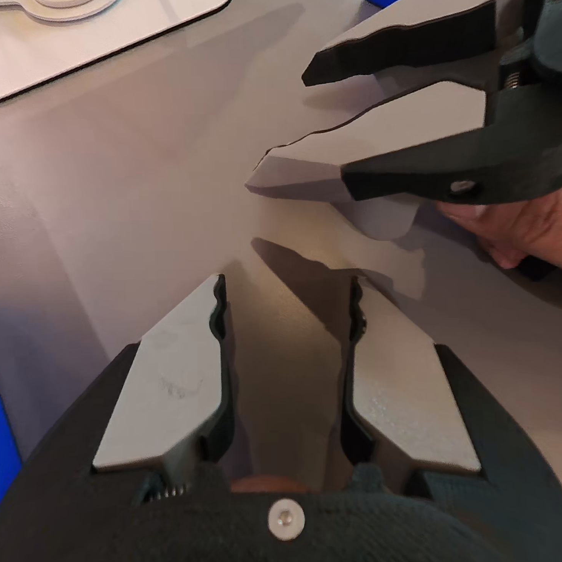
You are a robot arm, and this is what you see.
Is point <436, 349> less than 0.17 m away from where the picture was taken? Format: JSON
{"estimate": true}
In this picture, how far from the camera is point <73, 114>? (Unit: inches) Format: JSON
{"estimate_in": 9.0}
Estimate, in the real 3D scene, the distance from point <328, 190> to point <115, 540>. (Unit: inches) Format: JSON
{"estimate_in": 4.4}
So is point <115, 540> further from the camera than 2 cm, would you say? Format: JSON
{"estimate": true}
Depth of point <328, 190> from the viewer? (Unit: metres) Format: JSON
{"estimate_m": 0.117}
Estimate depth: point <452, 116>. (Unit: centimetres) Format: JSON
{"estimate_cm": 8.8}
